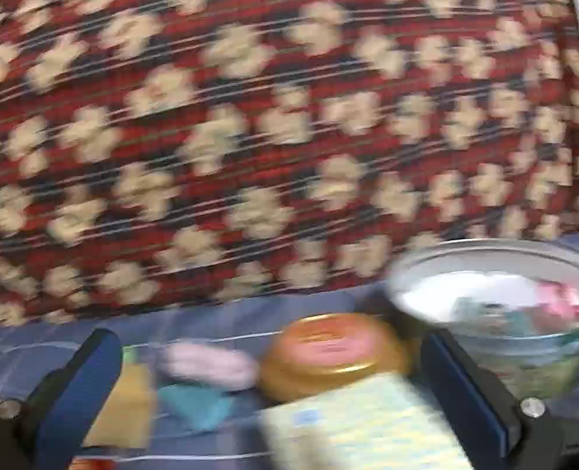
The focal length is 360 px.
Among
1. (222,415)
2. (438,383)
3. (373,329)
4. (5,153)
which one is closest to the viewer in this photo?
(438,383)

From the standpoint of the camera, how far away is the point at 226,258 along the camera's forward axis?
1.540 feet

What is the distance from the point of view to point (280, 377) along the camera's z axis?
26.1 centimetres

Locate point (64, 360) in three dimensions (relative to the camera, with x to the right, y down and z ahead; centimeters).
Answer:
(-26.4, 15.0, 34.6)

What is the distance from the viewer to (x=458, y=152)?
51.3 centimetres

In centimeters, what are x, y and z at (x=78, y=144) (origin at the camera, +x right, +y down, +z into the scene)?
(-26.1, -11.3, 38.2)

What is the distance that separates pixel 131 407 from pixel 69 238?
29.4 cm

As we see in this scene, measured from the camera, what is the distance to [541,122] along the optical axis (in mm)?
531

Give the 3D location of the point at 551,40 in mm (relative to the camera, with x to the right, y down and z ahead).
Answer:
(539, -387, 501)

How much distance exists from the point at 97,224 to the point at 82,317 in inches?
6.03

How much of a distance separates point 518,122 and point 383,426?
569 millimetres

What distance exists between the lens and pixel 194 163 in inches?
16.63

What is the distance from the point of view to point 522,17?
18.27 inches

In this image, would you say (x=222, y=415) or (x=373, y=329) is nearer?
(x=222, y=415)

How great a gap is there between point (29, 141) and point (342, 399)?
0.46 m

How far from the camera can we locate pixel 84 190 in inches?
15.72

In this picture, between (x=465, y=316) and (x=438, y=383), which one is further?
(x=465, y=316)

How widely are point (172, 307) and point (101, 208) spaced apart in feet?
0.56

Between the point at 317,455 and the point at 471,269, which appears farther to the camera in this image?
the point at 471,269

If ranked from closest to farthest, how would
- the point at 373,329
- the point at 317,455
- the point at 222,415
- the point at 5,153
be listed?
the point at 317,455 → the point at 222,415 → the point at 373,329 → the point at 5,153

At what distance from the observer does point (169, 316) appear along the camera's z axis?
0.46 m

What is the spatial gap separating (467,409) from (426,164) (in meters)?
0.48

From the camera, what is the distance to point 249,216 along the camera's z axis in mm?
459
